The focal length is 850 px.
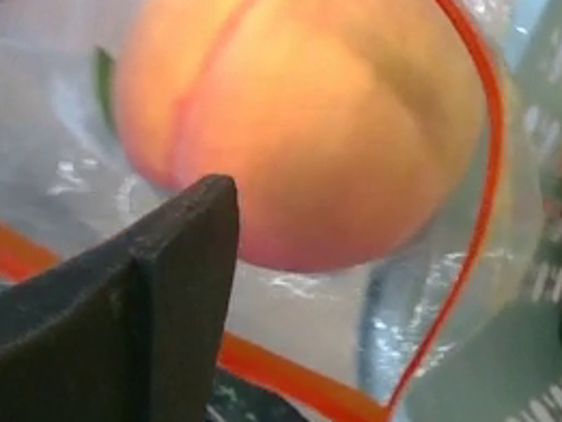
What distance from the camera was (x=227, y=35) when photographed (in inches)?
6.46

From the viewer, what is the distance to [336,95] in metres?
0.162

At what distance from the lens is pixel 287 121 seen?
0.535 ft

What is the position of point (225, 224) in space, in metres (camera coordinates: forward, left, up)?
(0.123, 0.008, -0.002)

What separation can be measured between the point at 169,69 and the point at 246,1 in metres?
0.021

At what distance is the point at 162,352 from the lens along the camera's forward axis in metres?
0.081

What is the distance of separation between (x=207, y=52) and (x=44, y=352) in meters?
0.097

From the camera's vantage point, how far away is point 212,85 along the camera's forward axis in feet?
0.543

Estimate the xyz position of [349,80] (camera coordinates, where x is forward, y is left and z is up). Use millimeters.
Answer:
(162, -13, 25)

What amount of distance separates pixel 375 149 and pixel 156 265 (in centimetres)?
7.3

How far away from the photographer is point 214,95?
0.165 meters

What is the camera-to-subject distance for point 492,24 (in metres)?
0.380

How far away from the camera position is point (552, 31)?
213 millimetres

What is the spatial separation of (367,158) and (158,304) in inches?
3.20

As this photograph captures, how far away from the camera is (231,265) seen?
106mm

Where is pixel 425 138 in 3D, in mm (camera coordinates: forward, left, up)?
(173, -30, 15)

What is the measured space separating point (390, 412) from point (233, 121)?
8.3 centimetres
